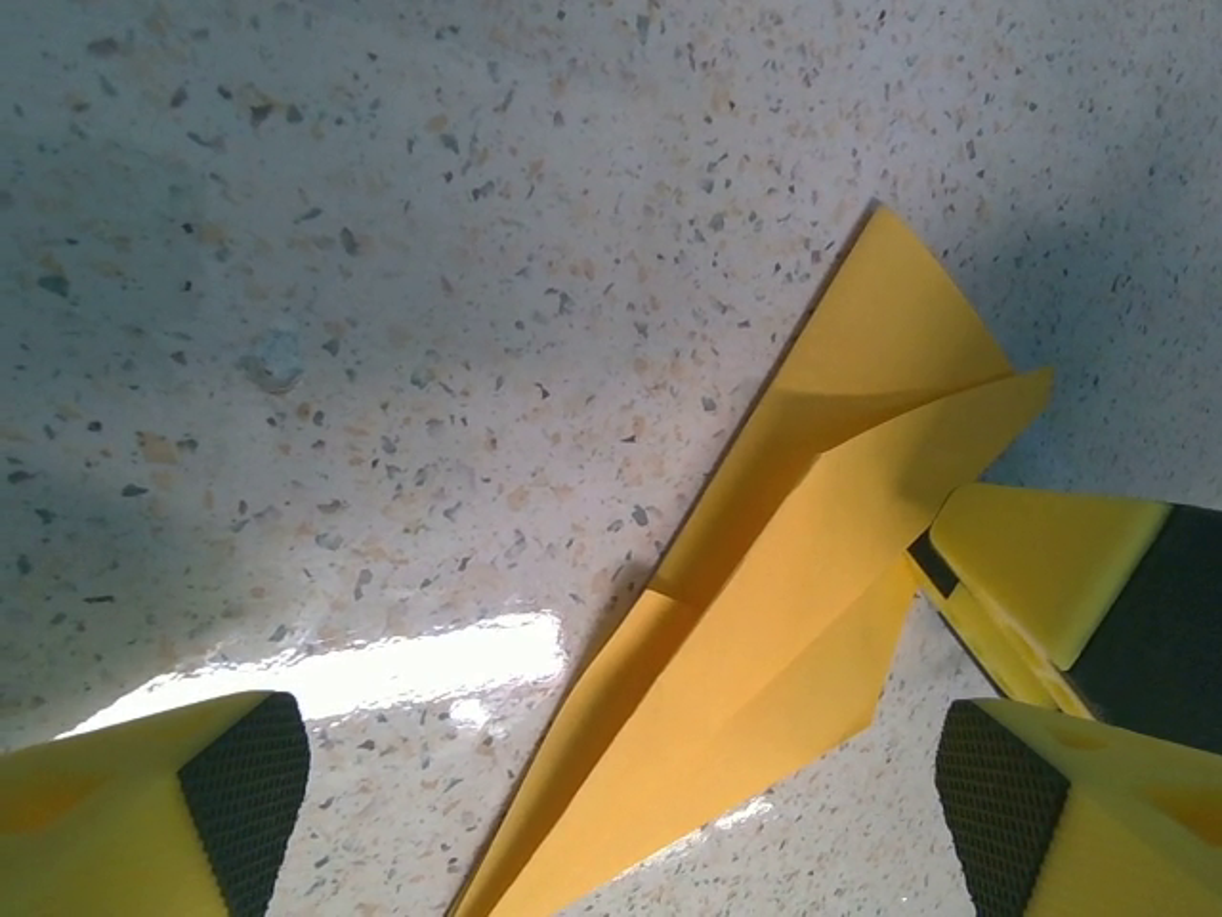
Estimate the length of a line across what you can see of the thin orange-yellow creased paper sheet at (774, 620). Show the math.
Actual size: about 16.5 cm
Endpoints: (612, 877), (971, 309)
Size in the image = sqrt((971 - 612)^2 + (877 - 309)^2) = 672 px
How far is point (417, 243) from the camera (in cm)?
11.0
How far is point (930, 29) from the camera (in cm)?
16.2
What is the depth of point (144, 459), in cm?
9.6
